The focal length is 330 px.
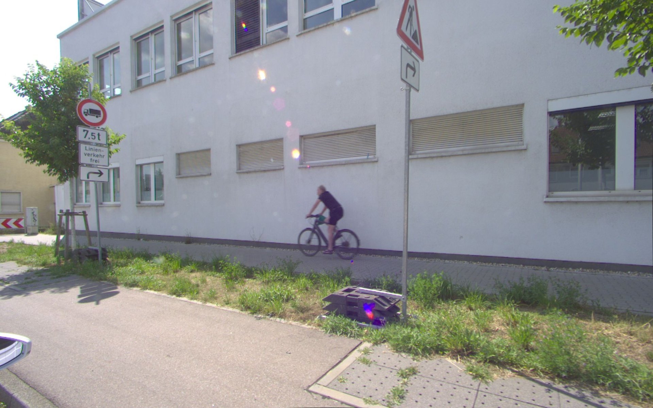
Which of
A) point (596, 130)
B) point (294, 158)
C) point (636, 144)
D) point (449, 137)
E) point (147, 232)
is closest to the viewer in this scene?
point (636, 144)

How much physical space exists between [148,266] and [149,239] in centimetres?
687

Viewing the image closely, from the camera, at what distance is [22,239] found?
14688mm

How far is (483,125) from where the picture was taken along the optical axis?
23.9 feet

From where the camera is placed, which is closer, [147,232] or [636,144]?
[636,144]

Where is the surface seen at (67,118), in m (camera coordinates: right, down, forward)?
(-6.57, -2.22, 8.46)

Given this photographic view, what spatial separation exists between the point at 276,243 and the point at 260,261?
2210mm

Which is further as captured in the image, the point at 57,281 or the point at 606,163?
the point at 606,163

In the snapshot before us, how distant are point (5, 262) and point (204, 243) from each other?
5.12 meters

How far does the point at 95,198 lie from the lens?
52.6 feet

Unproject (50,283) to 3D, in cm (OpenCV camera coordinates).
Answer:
(-518, 133, 627)

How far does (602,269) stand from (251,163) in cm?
921

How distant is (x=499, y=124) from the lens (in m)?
7.13

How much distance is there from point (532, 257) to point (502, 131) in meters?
2.57

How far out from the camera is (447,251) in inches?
298

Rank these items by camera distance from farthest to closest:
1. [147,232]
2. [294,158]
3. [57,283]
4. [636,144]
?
[147,232], [294,158], [57,283], [636,144]

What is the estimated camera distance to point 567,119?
30.1ft

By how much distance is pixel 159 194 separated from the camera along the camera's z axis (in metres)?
13.6

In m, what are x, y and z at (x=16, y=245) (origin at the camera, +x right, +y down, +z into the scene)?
(-11.61, 1.28, 12.49)

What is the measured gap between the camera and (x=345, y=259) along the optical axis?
8.05m

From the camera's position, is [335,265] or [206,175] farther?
[206,175]

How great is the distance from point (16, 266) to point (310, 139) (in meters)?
7.94

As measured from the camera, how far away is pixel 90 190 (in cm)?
1834
